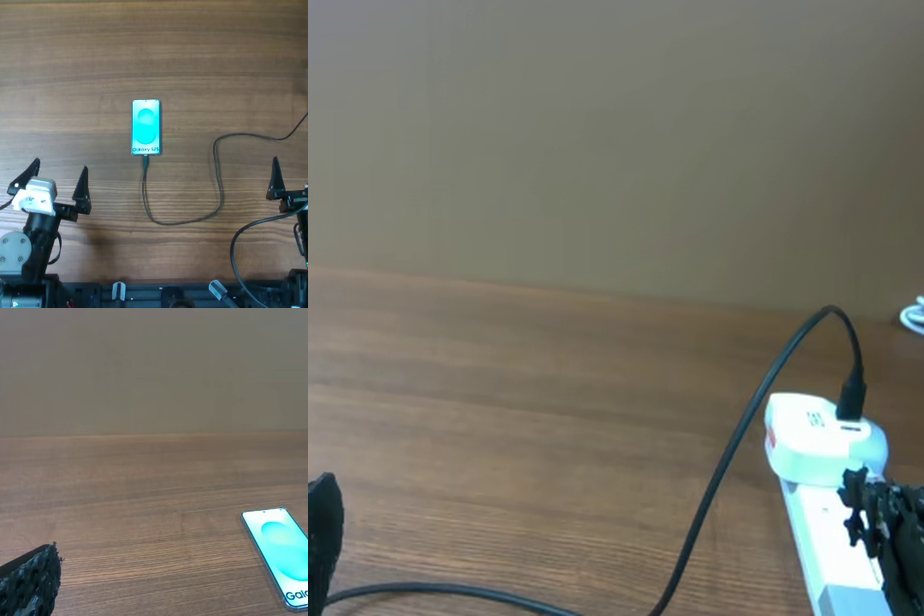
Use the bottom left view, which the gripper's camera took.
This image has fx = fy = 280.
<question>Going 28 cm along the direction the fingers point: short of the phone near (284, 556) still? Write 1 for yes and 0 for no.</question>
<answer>0</answer>
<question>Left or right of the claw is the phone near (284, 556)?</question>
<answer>Confirmed: right.</answer>
